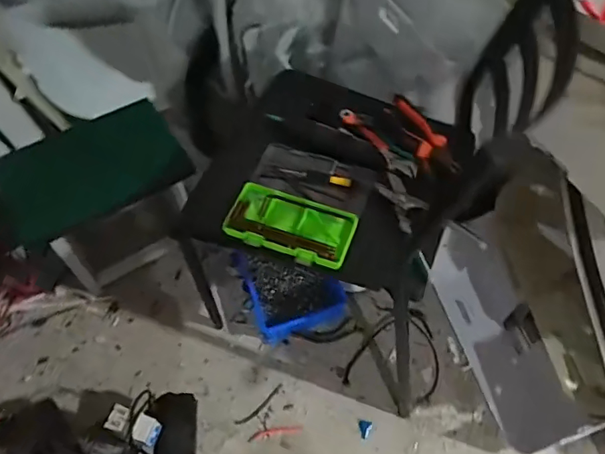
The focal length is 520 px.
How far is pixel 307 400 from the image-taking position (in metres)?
1.10

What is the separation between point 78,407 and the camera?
1097mm

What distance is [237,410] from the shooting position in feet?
3.60

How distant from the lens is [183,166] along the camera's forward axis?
43.90 inches

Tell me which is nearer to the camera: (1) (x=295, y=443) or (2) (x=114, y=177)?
(1) (x=295, y=443)

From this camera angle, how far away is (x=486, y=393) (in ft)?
3.64

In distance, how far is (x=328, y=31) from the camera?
119.1cm

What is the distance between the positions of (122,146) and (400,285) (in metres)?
0.77

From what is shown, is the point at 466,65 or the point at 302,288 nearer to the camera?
the point at 466,65

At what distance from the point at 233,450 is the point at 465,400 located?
19.69 inches

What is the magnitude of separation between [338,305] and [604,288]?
596 mm

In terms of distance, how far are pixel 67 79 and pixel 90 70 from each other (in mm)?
74

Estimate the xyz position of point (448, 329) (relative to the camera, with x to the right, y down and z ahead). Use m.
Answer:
(0.338, 0.238, 1.180)

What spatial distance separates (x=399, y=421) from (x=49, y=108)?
1063 mm

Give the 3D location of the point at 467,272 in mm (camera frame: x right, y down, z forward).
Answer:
(394, 109, 1211)

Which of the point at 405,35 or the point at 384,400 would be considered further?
the point at 384,400

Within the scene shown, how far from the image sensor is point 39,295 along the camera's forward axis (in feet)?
4.11

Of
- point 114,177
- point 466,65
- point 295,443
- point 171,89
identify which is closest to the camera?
point 466,65

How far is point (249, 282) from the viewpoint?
48.87 inches

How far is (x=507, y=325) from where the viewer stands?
115.2 centimetres

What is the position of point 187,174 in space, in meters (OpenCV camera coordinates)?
(-0.245, -0.112, 1.115)

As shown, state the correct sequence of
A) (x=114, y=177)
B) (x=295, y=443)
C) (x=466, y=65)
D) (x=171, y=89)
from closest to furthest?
(x=466, y=65) → (x=295, y=443) → (x=114, y=177) → (x=171, y=89)

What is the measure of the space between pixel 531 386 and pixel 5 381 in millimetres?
1190
